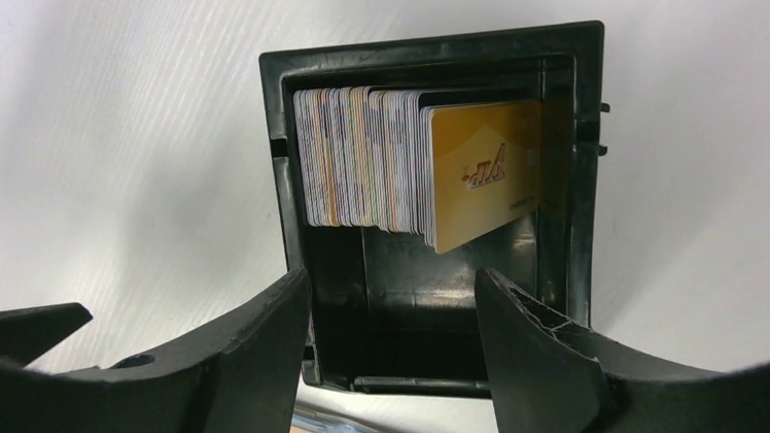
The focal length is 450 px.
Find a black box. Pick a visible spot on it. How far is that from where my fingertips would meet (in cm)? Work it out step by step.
Where the fingertips would meet: pixel (391, 276), depth ≈ 15.0 cm
Black box: pixel (393, 335), depth ≈ 26.3 cm
Forward = object depth - fingertip depth = 26.3 - 15.0 = 11.3 cm
Right of the fingertips ≈ 0.0 cm
Down from the fingertips ≈ 4.8 cm
Distance = √(forward² + right² + down²) = √(11.3² + 0.0² + 4.8²) = 12.3 cm
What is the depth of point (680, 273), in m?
0.231
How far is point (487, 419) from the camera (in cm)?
27.7
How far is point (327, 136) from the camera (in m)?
0.170
